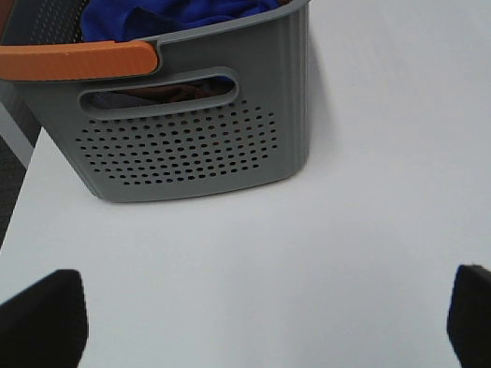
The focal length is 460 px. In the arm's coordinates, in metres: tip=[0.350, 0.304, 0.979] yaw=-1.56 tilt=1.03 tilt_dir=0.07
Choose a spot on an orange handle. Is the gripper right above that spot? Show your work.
Orange handle: pixel (93, 59)
Where the gripper would land: below the picture
Error right in the picture: about -0.122 m
Error up in the picture: about 0.204 m
Picture right, in the arm's axes = (cos(yaw), sin(yaw)) = (cos(-1.56), sin(-1.56)) = (0.011, -1.000)
Picture up, in the arm's axes = (-sin(yaw), cos(yaw)) = (1.000, 0.011)
Move = error right * picture right + error up * picture up = -0.122 * (0.011, -1.000) + 0.204 * (1.000, 0.011) = (0.203, 0.124) m
Goal = tip + move = (0.350, 0.304) + (0.203, 0.124) = (0.553, 0.428) m
Length of the move = sqrt(0.203^2 + 0.124^2) = 0.238 m
Lined up (within 0.02 m)? 0.238 >= 0.02, so no
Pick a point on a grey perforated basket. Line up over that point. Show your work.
Grey perforated basket: pixel (238, 139)
Where the gripper would land: below the picture
Error right in the picture: about -0.040 m
Error up in the picture: about 0.226 m
Picture right, in the arm's axes = (cos(yaw), sin(yaw)) = (cos(-1.56), sin(-1.56)) = (0.011, -1.000)
Picture up, in the arm's axes = (-sin(yaw), cos(yaw)) = (1.000, 0.011)
Move = error right * picture right + error up * picture up = -0.040 * (0.011, -1.000) + 0.226 * (1.000, 0.011) = (0.226, 0.042) m
Goal = tip + move = (0.350, 0.304) + (0.226, 0.042) = (0.576, 0.346) m
Length of the move = sqrt(0.226^2 + 0.042^2) = 0.230 m
Lined up already (within 0.02 m)? 0.230 >= 0.02, so no
